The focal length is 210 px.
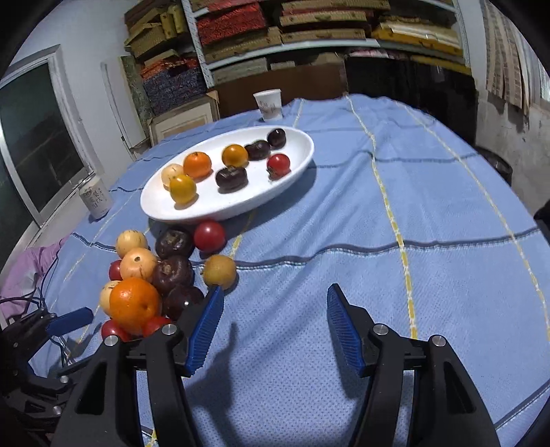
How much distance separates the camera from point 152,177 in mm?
297

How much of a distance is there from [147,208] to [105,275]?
0.362ft

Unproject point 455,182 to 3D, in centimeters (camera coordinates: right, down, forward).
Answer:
(23.2, -6.8, 19.5)

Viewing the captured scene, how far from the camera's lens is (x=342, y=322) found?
0.091 m

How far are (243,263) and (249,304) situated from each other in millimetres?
42

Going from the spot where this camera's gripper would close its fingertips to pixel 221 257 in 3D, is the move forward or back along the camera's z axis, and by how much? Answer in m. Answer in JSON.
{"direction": "forward", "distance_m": 0.035}

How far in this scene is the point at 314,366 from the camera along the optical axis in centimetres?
11.0

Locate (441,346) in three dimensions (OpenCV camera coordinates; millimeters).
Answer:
(65, 44, 55)

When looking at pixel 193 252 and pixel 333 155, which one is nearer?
pixel 193 252

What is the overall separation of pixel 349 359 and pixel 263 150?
0.973 ft

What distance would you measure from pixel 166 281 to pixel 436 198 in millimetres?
287

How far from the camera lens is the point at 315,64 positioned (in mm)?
999

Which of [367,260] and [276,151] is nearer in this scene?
[367,260]

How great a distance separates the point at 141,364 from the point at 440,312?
177 mm

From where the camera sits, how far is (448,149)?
24.9 cm

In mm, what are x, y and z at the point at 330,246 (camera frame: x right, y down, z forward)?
(45, 10, 170)

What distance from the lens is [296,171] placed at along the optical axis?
0.688ft

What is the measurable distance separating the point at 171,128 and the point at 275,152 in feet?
4.766

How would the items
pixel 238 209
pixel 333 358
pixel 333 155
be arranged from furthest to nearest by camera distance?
pixel 333 155, pixel 238 209, pixel 333 358

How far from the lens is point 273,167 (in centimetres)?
24.8

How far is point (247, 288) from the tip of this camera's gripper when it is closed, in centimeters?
4.1

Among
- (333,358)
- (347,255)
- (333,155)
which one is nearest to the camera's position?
(333,358)

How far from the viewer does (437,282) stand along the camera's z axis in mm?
125

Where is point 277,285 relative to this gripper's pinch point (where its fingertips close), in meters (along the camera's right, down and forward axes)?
(-0.001, 0.003, 0.029)

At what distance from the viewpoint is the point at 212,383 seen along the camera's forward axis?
109mm

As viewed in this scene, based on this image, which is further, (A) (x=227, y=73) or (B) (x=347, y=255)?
(A) (x=227, y=73)

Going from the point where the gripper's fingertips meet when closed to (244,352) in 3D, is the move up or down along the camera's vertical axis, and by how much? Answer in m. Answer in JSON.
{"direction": "down", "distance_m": 0.041}
